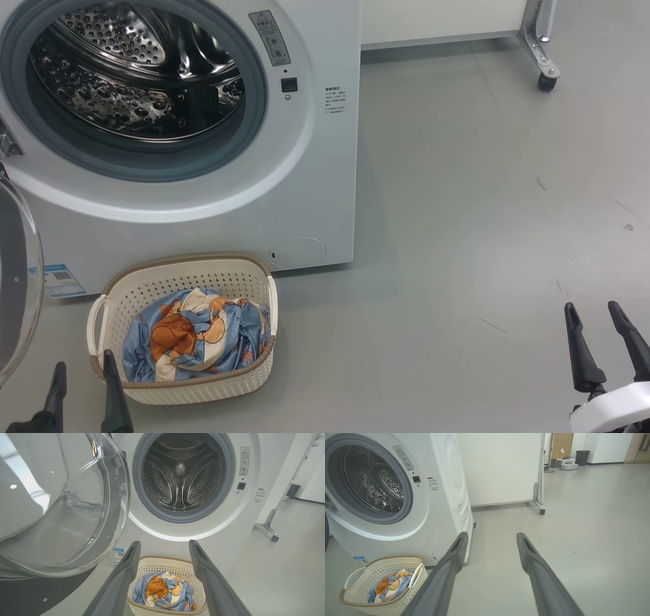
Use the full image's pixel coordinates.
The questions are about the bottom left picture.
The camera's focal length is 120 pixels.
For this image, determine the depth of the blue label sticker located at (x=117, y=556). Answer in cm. 52.9cm
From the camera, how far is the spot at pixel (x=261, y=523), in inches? 39.6in
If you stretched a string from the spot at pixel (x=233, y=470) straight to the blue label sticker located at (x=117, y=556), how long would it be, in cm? 51.6cm
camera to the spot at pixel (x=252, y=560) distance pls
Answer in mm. 706mm
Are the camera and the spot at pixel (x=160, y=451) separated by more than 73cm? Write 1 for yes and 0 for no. 0
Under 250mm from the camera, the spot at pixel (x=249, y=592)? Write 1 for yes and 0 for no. 0
